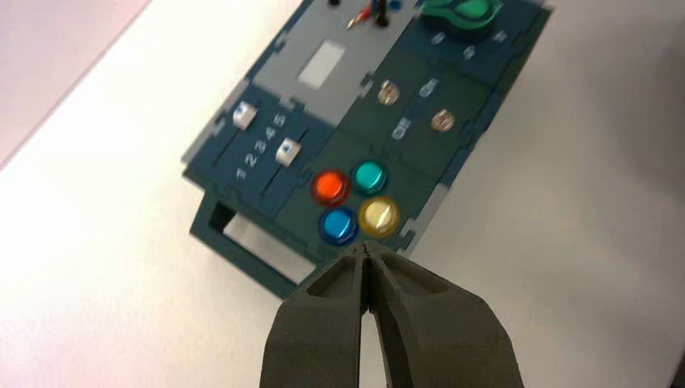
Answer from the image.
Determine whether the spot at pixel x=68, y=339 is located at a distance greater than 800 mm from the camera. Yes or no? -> no
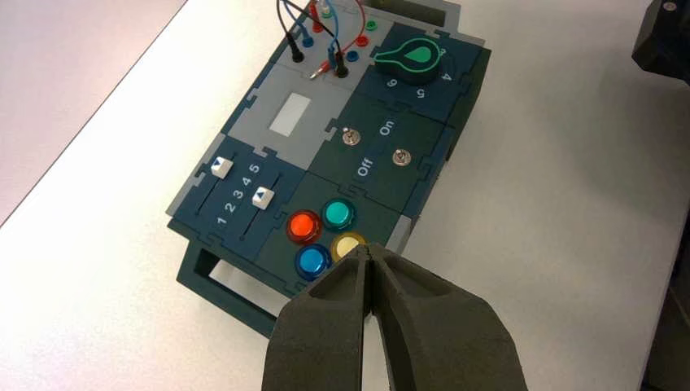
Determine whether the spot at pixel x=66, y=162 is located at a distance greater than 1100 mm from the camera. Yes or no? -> no
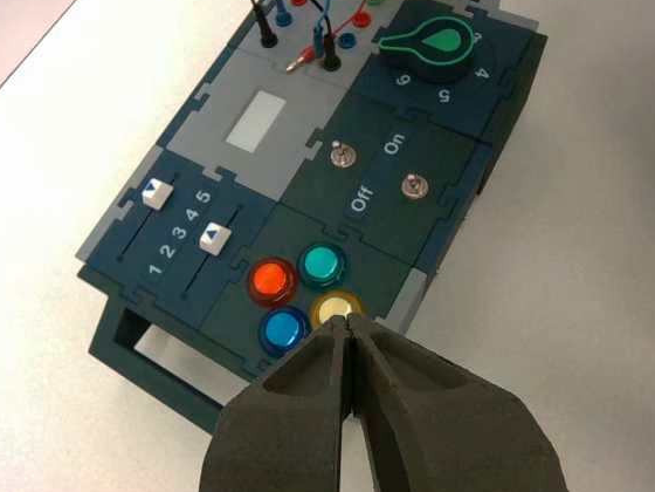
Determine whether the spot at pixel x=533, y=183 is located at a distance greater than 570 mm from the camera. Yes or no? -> no
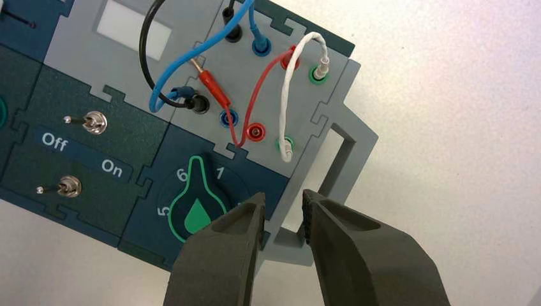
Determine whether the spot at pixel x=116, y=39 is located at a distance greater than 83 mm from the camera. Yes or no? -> yes
